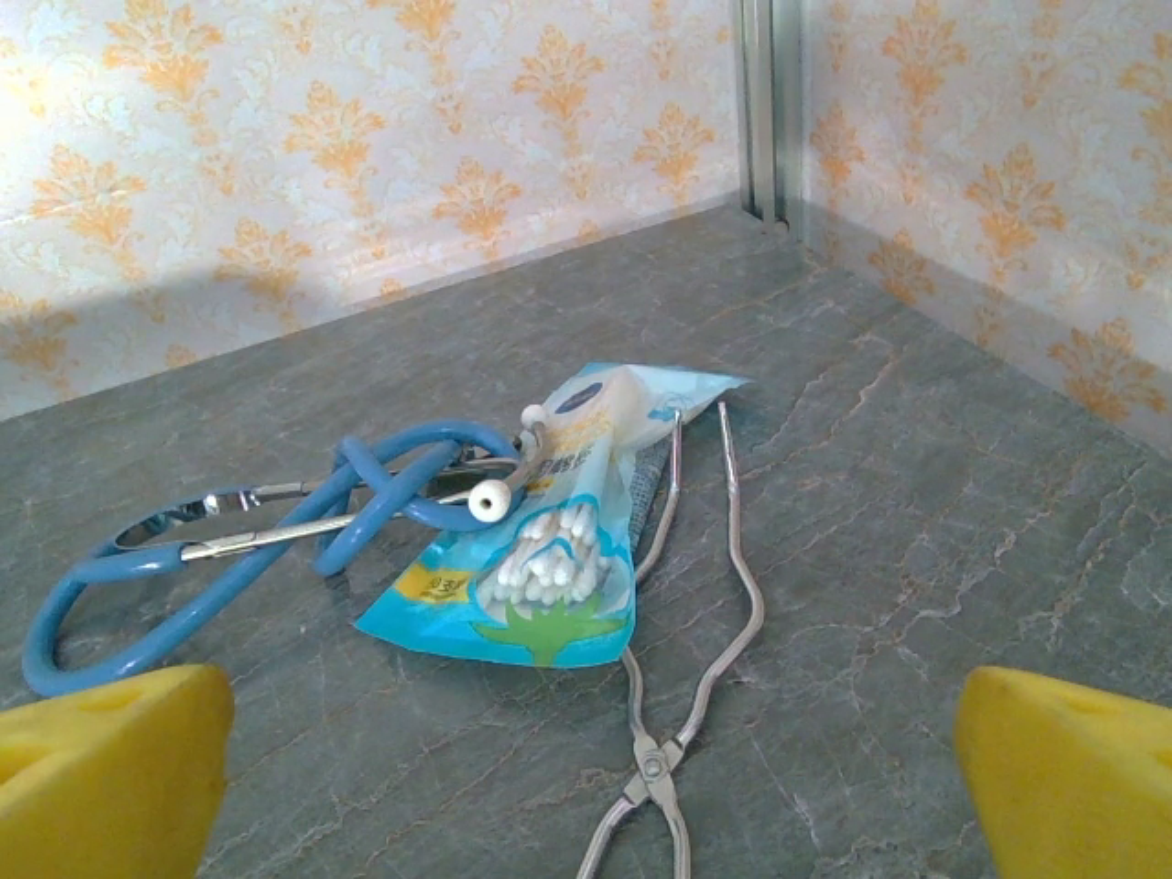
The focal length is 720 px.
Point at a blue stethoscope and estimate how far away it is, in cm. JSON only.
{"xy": [510, 462], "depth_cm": 26.2}
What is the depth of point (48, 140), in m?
0.39
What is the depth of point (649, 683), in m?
0.21
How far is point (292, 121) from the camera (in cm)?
42.0
